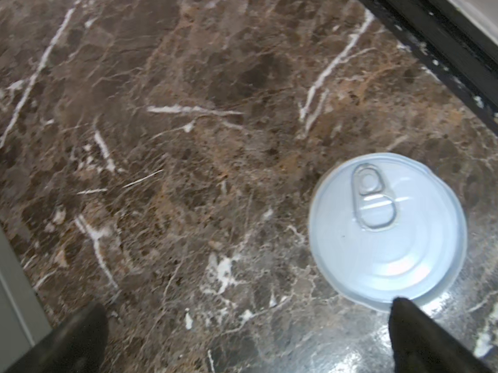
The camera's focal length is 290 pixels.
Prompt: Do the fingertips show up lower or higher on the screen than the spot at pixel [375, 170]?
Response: lower

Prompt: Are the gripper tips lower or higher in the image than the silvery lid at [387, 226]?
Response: lower

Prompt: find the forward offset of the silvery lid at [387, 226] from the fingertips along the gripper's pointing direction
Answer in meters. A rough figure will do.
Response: ~0.06 meters

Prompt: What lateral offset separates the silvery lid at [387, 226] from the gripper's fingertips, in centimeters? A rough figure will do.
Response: 8 centimeters to the right

